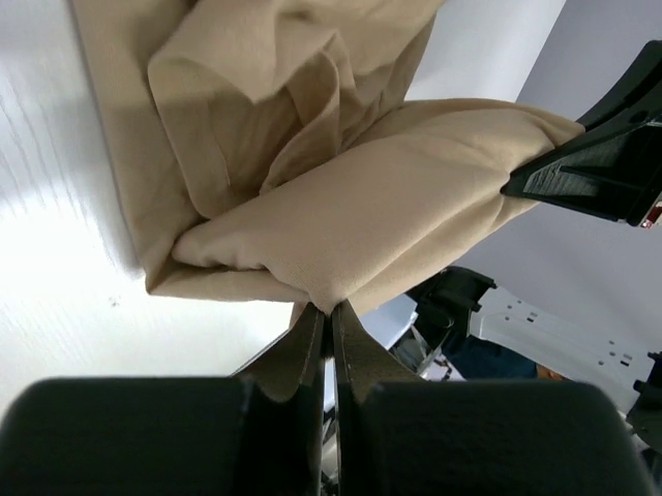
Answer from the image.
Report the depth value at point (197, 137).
Roughly 19.5 centimetres
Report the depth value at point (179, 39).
Roughly 15.3 centimetres
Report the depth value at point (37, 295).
Roughly 19.3 centimetres
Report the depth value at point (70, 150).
Roughly 16.4 centimetres
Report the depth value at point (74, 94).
Roughly 15.2 centimetres
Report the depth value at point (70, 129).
Roughly 15.9 centimetres
